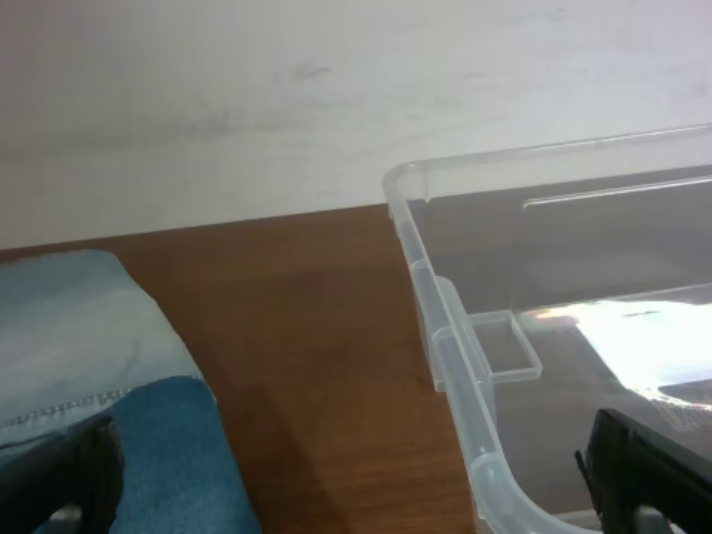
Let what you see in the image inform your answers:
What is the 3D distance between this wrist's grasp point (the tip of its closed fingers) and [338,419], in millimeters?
237

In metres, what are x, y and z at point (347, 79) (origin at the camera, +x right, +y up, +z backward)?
(-0.009, 0.216, -0.554)

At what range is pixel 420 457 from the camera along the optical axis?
28.9 cm

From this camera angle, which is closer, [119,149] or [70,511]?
[70,511]

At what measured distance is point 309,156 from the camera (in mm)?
598

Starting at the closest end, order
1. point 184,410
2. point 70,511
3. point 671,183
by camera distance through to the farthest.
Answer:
point 70,511 < point 184,410 < point 671,183

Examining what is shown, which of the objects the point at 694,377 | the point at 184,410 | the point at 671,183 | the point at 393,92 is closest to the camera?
the point at 184,410

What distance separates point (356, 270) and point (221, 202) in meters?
0.240

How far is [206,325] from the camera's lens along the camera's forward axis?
434mm

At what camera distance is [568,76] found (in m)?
0.555

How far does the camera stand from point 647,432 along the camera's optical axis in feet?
0.269

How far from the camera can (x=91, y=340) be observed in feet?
1.179

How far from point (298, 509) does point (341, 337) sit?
0.499ft

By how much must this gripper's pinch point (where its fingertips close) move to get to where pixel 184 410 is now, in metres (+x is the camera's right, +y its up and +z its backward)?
(-0.096, -0.046, -0.174)

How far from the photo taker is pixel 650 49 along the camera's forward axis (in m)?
0.541

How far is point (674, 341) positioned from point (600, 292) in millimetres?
65

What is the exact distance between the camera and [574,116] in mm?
577

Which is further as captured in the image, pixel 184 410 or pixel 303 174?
pixel 303 174

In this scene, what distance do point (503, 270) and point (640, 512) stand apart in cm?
30.2

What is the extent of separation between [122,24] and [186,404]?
0.453m

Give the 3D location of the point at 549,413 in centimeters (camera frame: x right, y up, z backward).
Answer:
(12.2, -9.2, -30.1)

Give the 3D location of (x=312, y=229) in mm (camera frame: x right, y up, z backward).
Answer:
(-53, 46, -584)

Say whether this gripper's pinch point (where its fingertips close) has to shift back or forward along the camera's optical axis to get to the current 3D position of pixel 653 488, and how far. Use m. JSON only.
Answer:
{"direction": "back", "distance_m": 0.021}

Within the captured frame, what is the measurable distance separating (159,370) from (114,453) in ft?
0.838

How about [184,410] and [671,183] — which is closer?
[184,410]

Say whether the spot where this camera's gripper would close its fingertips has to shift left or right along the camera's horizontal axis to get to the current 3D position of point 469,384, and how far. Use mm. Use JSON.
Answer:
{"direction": "right", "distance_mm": 34}

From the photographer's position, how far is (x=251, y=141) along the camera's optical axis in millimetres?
588
